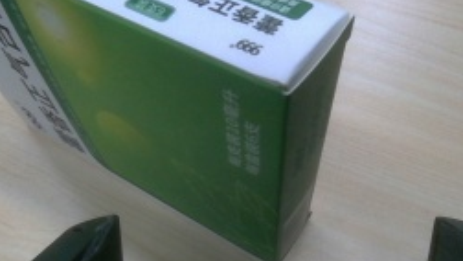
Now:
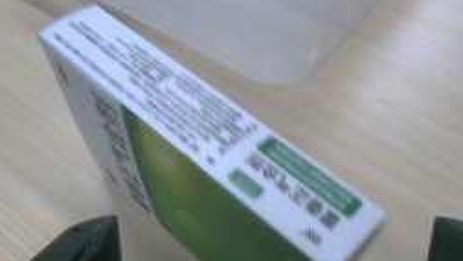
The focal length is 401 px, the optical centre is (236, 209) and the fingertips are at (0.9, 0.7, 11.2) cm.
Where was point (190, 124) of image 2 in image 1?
out of view
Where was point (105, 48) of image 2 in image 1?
out of view
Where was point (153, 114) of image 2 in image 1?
out of view
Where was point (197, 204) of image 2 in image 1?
[112, 86]
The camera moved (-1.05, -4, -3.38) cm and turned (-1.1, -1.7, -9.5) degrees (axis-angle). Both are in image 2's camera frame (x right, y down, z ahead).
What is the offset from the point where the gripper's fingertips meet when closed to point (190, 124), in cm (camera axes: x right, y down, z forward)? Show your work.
Same point in image 1: out of view, so can't triangulate
Estimated depth ≈ 12.8 cm
Right of the camera = (x - centre x) × depth / focal length = (190 - 236) × 12.8 / 401 = -1.5 cm
Down from the camera = (y - centre y) × depth / focal length = (124 - 209) × 12.8 / 401 = -2.7 cm
Offset = (right, down, depth) - fingertips = (-1.5, -2.7, 12.8) - (0.9, 0.7, 11.2) = (-2.4, -3.4, 1.6) cm
Is that point where the fingertips would close? no
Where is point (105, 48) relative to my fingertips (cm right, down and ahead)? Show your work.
Same point in image 1: out of view, so can't triangulate
Estimated depth ≈ 14.6 cm
Right of the camera = (x - centre x) × depth / focal length = (105 - 236) × 14.6 / 401 = -4.8 cm
Down from the camera = (y - centre y) × depth / focal length = (48 - 209) × 14.6 / 401 = -5.9 cm
Offset = (right, down, depth) - fingertips = (-4.8, -5.9, 14.6) - (0.9, 0.7, 11.2) = (-5.7, -6.6, 3.4) cm
Is that point where the fingertips would close? no
